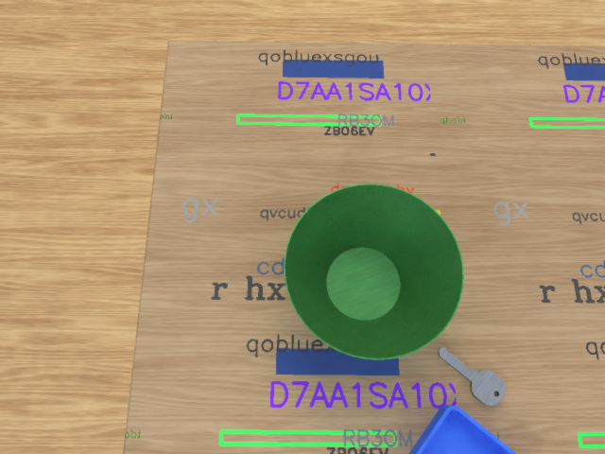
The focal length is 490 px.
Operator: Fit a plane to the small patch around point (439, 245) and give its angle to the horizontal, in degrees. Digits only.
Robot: 62
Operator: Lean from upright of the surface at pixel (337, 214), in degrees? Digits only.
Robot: 29
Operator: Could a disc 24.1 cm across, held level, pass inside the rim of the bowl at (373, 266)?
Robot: nope
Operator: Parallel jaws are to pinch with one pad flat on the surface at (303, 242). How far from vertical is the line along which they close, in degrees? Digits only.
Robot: 61
